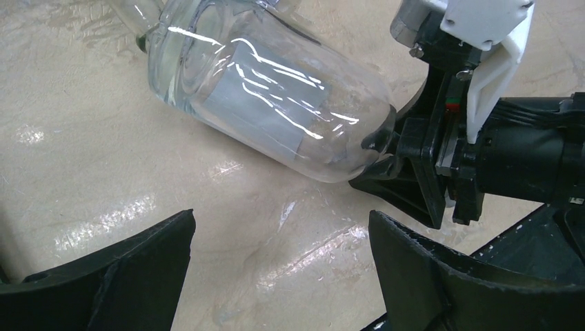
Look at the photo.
Depth-wise, along the approach, the bottle at 242,69 lies in front of the fingers by 0.096 meters.
The bottle at 242,69 is positioned to the gripper's left.
